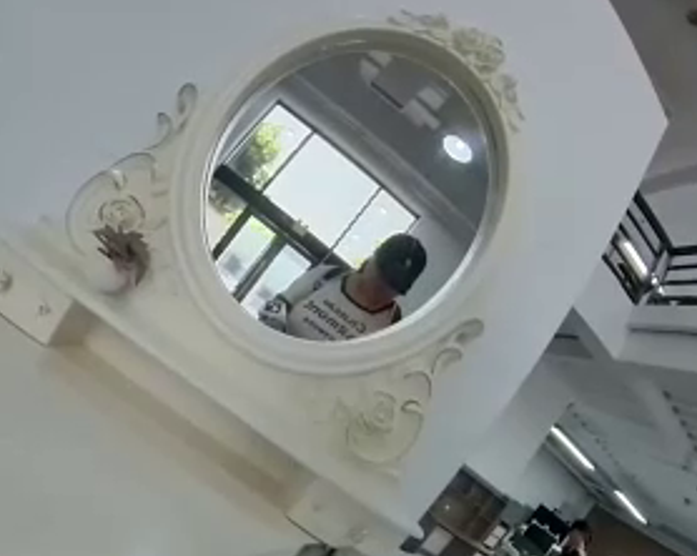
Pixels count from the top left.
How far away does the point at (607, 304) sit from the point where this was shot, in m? 2.718 m
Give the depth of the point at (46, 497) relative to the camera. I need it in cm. 19.0 cm
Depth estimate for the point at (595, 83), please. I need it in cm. 76.5 cm
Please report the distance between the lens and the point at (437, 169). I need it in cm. 69.4 cm
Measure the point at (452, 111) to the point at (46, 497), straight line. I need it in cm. 80.9 cm
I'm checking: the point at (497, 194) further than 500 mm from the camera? yes
